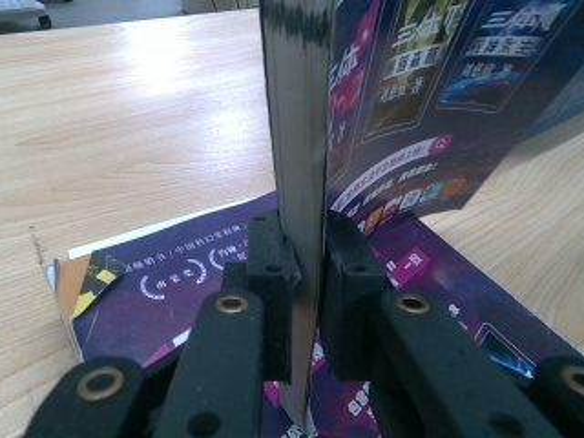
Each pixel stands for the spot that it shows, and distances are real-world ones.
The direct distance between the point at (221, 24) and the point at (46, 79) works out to 0.215 m.
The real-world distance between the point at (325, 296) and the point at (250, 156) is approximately 0.212 m.
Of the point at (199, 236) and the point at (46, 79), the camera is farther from the point at (46, 79).
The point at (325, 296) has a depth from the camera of 0.090 m.
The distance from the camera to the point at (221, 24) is 0.450 m.
